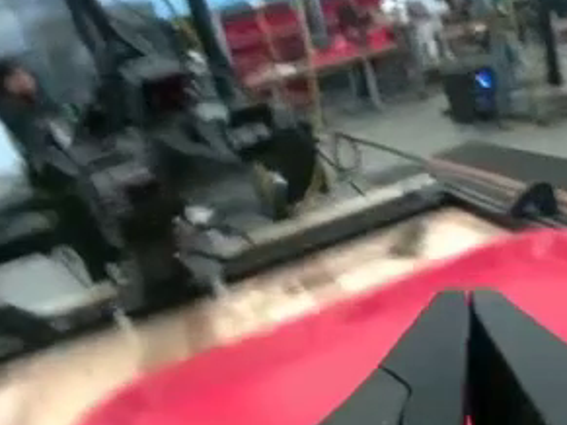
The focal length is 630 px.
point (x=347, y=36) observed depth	532.0 cm
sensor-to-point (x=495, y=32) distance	482.9 cm
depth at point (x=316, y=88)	541.6 cm
